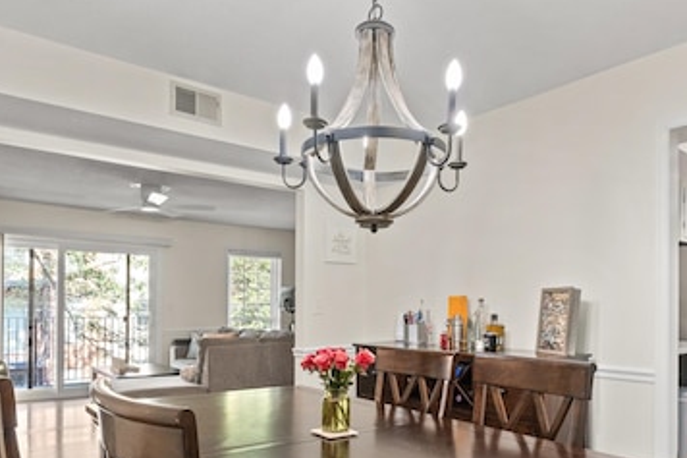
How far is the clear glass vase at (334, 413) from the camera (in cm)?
178.2
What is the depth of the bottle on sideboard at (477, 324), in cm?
349.4
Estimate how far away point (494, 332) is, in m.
3.340
